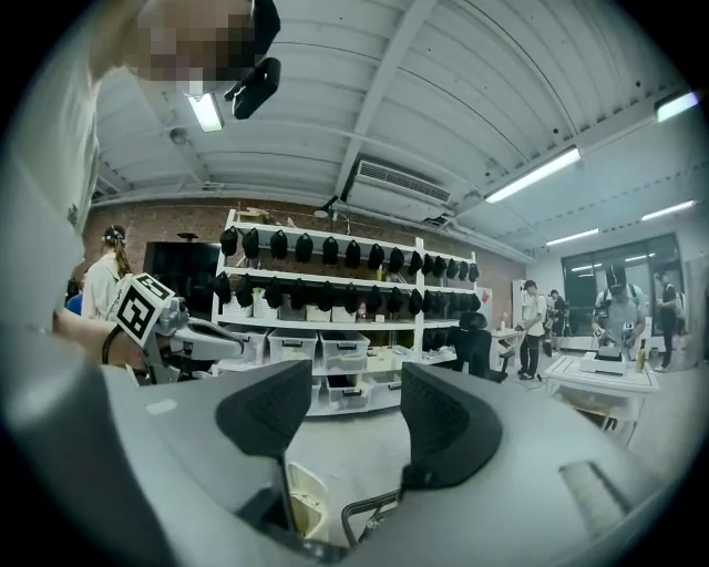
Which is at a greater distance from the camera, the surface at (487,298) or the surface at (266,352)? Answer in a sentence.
The surface at (487,298) is farther.
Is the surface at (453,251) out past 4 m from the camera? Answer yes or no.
No
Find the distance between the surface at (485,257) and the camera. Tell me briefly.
Close to 3.03 m.
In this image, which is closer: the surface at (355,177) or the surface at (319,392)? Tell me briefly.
the surface at (319,392)
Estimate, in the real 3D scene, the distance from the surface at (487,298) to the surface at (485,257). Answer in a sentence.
The distance is about 1.45 m.
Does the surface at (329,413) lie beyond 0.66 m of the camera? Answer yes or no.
Yes
